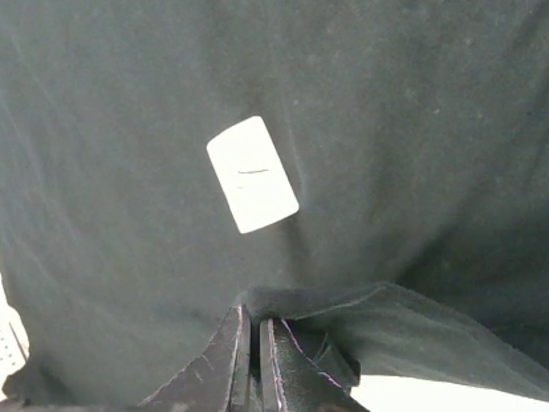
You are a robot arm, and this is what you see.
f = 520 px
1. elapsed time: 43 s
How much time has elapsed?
43 s have elapsed.
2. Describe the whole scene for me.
A dark cloth with some folds covers most of the view, with a small white rectangular piece lying on it that has a couple of thin dark marks. Dark gripper fingers come in from the bottom edge. Bright white areas show at the lower right and the left edge.
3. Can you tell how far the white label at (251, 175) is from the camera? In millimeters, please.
264 millimetres.
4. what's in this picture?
A wrist-camera view of a dark gripper over dark fabric with a white card-like piece lying on it.
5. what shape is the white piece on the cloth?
Rectangular, with rounded corners
